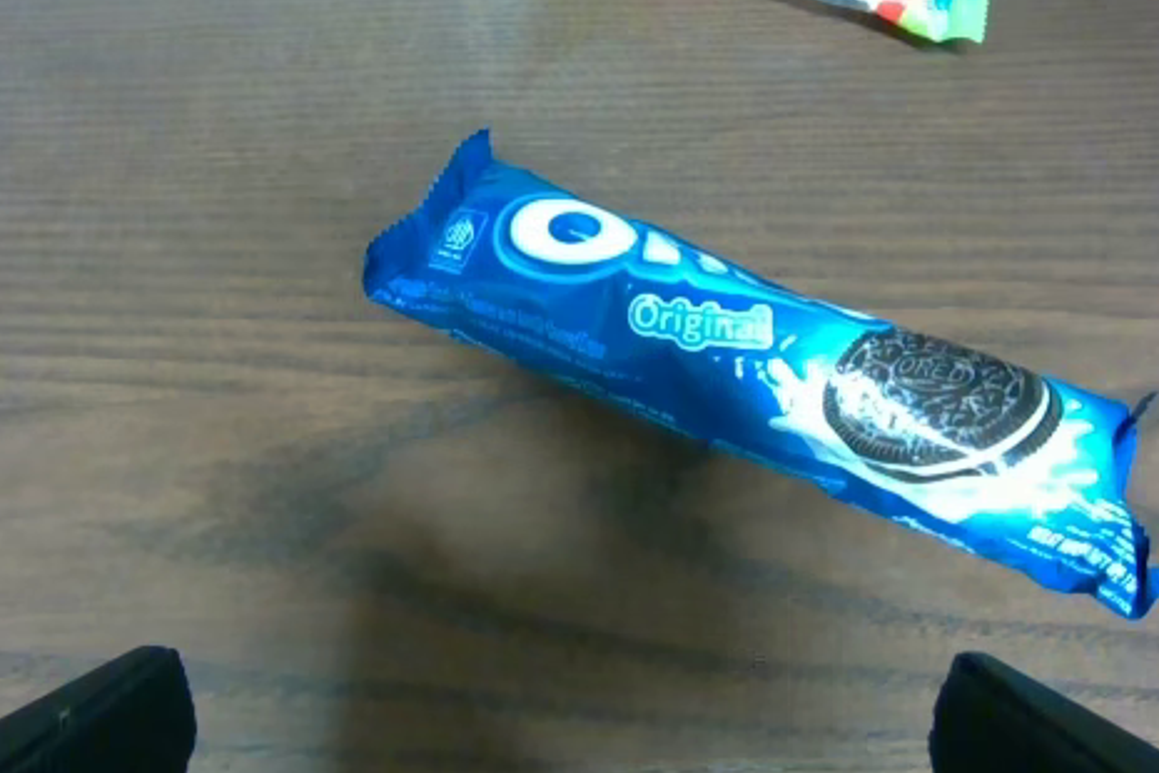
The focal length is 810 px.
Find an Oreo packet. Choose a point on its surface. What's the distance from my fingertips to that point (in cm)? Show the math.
Where the fingertips would meet: at (546, 697), depth ~ 9.5 cm
Oreo packet: at (973, 447), depth ~ 16.6 cm
Ahead = object depth - fingertip depth = 16.6 - 9.5 = 7.1 cm
Right of the fingertips ~ 8.7 cm
Down from the fingertips ~ -2.6 cm
Distance = sqrt(ahead**2 + right**2 + down**2) = sqrt(7.1**2 + 8.7**2 + (-2.6)**2) = 11.5 cm
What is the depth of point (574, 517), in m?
0.20
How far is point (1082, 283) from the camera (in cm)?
22.5
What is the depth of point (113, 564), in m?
0.20
